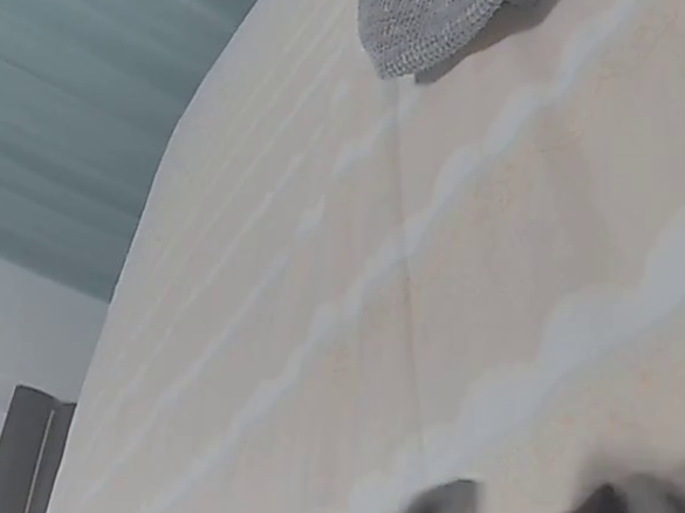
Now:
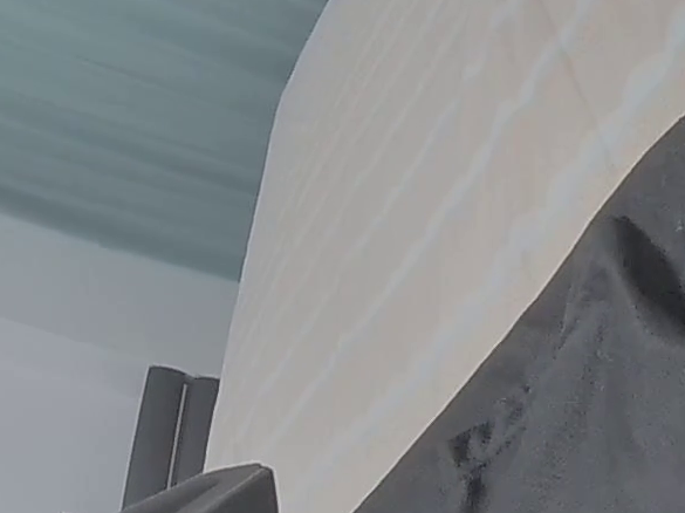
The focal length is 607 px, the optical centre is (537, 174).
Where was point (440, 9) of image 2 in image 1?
[309, 102]
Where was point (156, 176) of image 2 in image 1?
[47, 184]
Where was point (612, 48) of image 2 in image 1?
[464, 305]
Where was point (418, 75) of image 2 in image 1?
[269, 185]
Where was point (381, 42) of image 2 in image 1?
[256, 113]
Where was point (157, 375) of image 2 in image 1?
[23, 395]
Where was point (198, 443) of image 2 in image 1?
[63, 474]
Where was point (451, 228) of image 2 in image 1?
[250, 451]
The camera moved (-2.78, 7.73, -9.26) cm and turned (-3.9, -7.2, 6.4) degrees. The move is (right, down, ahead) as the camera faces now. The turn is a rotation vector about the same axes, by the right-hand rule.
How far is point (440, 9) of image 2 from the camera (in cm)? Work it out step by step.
In image 1: (309, 102)
Lens distortion: too large to triangulate
Depth ≈ 49.8 cm
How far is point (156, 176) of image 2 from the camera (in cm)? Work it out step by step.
In image 1: (47, 184)
Lens distortion: too large to triangulate
Depth ≈ 201.1 cm
